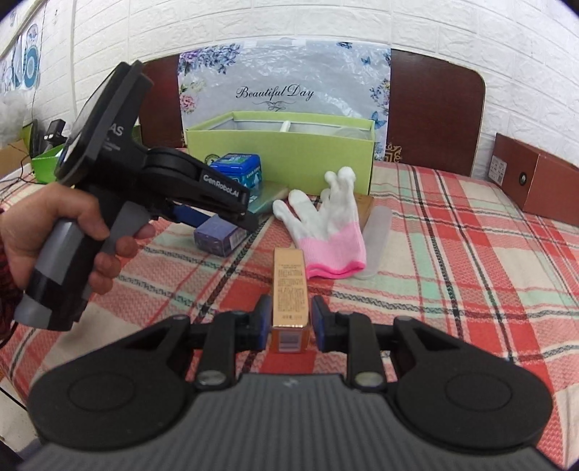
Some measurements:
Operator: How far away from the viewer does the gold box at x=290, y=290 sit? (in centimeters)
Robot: About 13.8 centimeters
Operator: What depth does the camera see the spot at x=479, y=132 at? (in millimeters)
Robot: About 429 millimeters
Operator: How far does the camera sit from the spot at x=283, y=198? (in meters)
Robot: About 0.341 meters
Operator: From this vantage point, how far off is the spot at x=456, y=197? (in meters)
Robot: About 0.377 meters
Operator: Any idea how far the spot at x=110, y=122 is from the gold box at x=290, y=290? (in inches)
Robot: About 5.7 inches
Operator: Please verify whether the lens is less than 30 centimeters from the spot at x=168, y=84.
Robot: No
